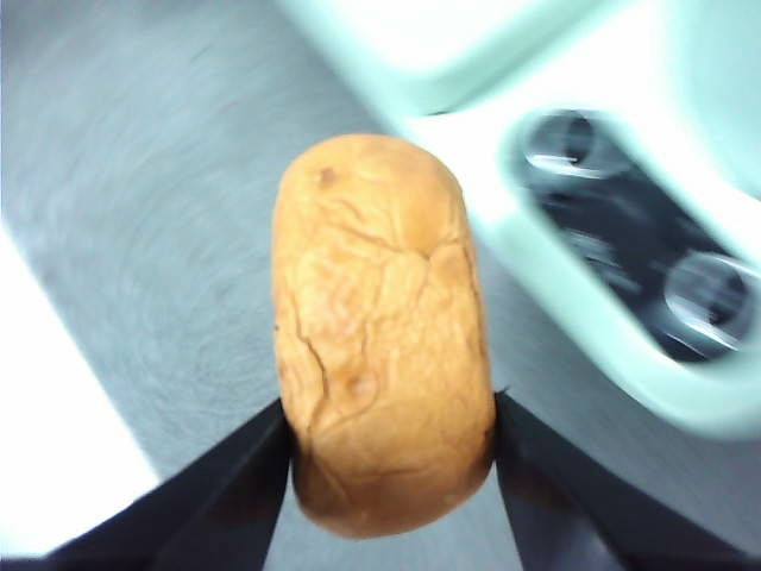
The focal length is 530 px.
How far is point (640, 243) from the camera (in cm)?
22.4
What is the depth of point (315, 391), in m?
0.099
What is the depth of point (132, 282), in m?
0.308
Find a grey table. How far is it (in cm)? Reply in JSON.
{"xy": [144, 214], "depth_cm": 31.6}
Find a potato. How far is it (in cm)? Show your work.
Pixel: (381, 334)
Opposite edges: (355, 134), (404, 532)
Size in pixels = √((404 − 355)² + (532 − 134)²) = 401 px
Actual size ≈ 8.0 cm
Depth = focal length × actual size ÷ size in pixels = 530 × 8.0 ÷ 401 = 10.6 cm
